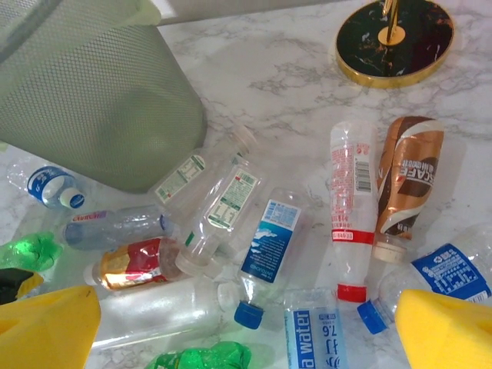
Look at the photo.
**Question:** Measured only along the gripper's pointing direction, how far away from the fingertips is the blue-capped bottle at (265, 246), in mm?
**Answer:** Something like 211 mm.

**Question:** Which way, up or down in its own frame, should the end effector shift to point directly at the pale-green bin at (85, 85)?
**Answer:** To aim directly at the pale-green bin at (85, 85), the end effector must shift, in its own frame, up.

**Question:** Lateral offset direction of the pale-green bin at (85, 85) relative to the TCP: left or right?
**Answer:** I'd say left.

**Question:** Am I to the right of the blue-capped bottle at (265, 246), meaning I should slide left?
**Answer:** No.

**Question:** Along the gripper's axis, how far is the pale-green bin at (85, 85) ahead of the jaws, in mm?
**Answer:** About 224 mm.

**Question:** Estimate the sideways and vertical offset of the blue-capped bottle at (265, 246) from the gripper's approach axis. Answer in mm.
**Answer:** Move the gripper 19 mm to the right and 130 mm down.

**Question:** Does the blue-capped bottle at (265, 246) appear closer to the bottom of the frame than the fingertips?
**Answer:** No.

